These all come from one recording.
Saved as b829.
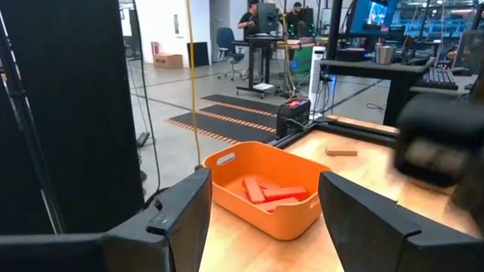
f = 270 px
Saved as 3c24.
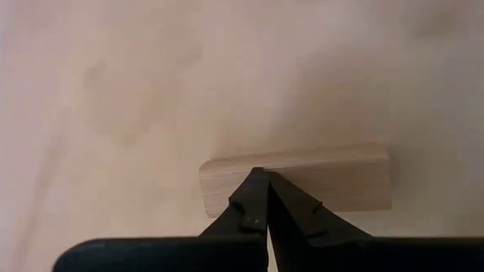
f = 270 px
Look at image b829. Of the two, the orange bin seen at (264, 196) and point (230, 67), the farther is point (230, 67).
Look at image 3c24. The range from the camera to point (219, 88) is eleven centimetres.
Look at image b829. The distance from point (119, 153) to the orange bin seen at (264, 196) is one hundred thirty-one centimetres.
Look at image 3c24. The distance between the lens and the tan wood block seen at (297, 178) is ten centimetres.
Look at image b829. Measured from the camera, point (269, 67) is four hundred seventy-five centimetres away.
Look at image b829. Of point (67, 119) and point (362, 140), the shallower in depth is point (362, 140).
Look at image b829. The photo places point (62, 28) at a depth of one hundred fourteen centimetres.
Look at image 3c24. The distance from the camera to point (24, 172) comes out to fourteen centimetres.
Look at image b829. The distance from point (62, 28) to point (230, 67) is five hundred eleven centimetres.
